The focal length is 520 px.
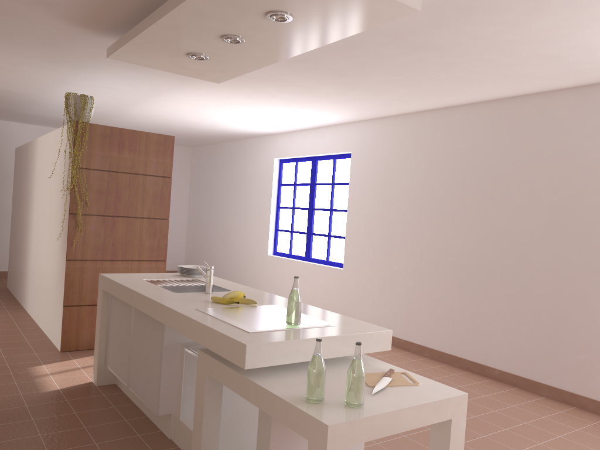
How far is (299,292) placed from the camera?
2.46m

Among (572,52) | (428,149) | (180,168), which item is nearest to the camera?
(572,52)

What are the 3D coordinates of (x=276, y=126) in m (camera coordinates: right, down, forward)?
(-0.32, -1.32, 6.96)

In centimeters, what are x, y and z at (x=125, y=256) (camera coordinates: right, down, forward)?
(-160, 29, 477)

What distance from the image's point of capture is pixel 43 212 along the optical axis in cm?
544

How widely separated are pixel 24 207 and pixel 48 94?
1.51 metres

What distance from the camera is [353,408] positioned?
1.86 metres

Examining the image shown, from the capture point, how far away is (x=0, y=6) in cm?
326

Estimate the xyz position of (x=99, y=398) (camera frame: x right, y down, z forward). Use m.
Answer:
(-1.35, 1.17, 3.50)

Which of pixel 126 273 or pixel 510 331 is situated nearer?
pixel 126 273

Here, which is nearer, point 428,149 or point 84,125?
point 84,125

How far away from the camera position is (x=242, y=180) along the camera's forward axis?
8.44 metres

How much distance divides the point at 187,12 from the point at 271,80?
73.5 inches

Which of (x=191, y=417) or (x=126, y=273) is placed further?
(x=126, y=273)

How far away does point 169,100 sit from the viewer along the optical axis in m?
5.76

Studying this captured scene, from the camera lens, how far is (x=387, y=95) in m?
4.83

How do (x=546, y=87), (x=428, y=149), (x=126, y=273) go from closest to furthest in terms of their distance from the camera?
(x=126, y=273)
(x=546, y=87)
(x=428, y=149)

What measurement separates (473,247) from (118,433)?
133 inches

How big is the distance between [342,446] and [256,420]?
0.60 meters

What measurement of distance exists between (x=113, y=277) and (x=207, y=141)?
5.68 m

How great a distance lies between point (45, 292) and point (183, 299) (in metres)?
2.89

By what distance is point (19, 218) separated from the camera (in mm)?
6831

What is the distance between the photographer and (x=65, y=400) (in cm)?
342
